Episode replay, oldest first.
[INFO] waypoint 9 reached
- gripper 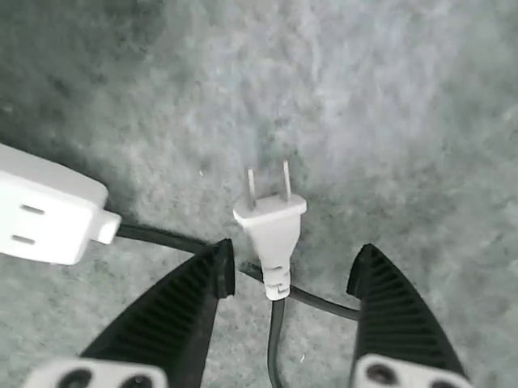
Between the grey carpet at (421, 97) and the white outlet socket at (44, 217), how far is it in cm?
13.3 cm

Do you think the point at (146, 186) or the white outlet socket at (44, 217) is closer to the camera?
the white outlet socket at (44, 217)

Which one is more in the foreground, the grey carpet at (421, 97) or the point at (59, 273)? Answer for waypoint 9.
the grey carpet at (421, 97)

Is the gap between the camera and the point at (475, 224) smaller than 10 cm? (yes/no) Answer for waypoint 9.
no

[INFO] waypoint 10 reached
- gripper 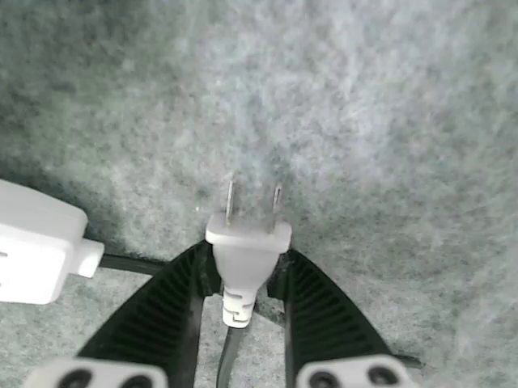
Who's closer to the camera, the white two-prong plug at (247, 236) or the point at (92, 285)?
the white two-prong plug at (247, 236)

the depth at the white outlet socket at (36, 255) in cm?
10.4 cm

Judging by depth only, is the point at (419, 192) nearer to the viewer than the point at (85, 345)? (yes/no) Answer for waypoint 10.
no

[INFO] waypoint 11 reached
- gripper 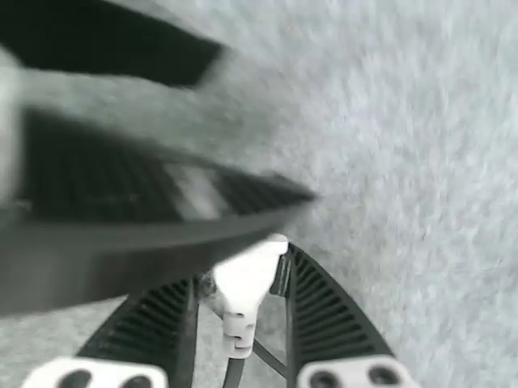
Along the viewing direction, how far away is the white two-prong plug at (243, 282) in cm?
11.5 cm

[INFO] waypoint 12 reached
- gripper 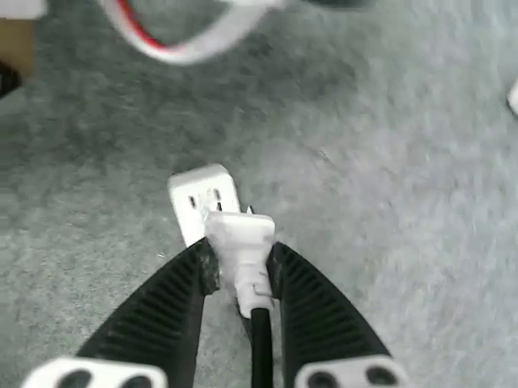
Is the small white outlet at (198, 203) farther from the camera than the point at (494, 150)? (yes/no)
no

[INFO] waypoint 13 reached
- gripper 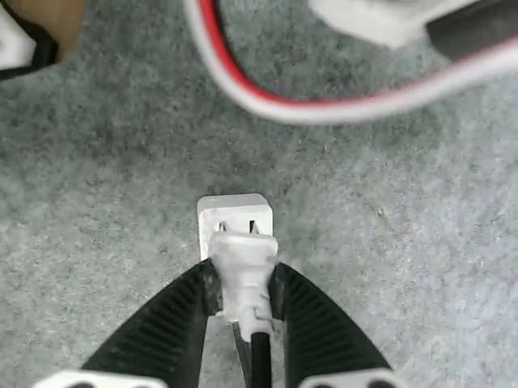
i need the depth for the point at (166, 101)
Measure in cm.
15.2 cm

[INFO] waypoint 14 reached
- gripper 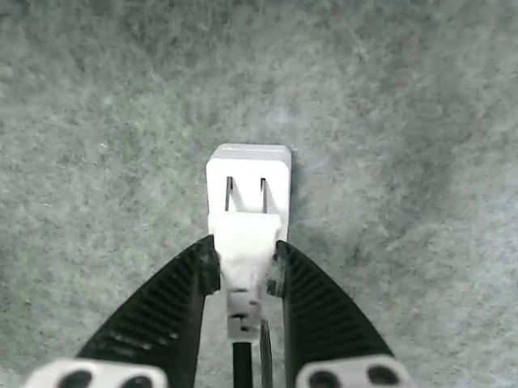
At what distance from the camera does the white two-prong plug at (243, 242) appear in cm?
12.2 cm

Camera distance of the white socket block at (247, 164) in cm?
12.9 cm

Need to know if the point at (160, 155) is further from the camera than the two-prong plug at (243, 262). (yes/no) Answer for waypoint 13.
yes

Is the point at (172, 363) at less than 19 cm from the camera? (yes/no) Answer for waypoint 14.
yes

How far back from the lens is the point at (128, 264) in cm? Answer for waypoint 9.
15.4 cm

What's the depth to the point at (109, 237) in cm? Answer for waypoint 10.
12.8 cm

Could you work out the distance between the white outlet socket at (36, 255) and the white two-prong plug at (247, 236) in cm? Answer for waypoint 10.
6.0 cm

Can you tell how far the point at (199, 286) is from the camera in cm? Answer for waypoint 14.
11.0 cm

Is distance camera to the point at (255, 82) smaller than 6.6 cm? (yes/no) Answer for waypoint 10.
no

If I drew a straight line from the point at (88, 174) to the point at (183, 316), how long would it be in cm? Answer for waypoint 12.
11.7 cm

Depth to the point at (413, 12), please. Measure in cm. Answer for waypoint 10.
8.9 cm

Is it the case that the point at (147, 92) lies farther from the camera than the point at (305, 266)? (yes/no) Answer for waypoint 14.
yes

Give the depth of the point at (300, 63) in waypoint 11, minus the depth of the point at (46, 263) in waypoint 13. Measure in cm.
3.1 cm

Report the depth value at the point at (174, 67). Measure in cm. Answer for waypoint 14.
13.7 cm

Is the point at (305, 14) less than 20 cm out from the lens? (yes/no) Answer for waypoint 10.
yes

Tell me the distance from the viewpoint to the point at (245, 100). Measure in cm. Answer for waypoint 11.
18.9 cm

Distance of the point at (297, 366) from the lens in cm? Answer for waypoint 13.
8.2 cm

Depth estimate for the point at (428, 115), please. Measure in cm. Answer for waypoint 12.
23.3 cm

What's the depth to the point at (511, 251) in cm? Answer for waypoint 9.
15.0 cm

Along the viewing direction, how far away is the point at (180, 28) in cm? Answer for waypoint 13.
14.5 cm

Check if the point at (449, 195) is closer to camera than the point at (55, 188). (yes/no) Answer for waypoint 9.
no

